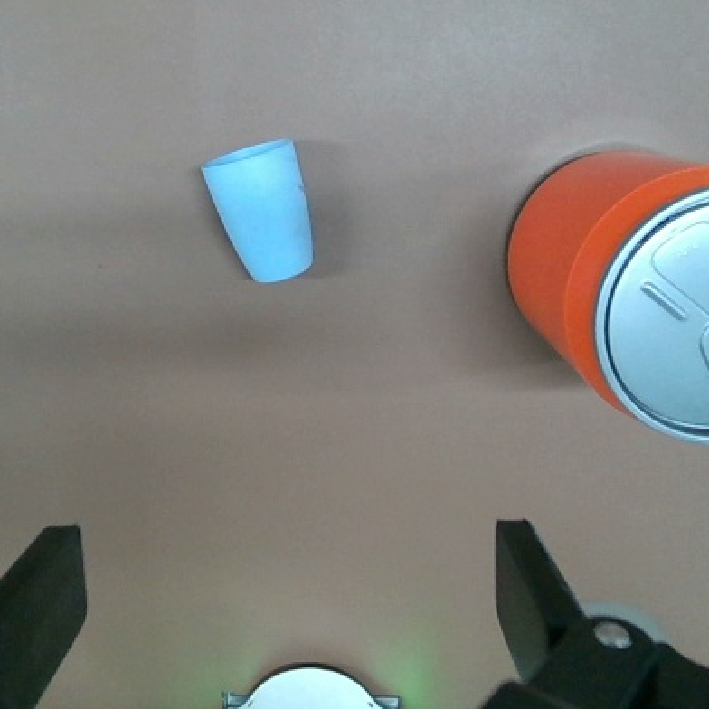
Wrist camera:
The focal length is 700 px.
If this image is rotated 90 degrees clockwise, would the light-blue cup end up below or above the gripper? above
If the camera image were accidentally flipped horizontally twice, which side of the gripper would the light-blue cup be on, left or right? left
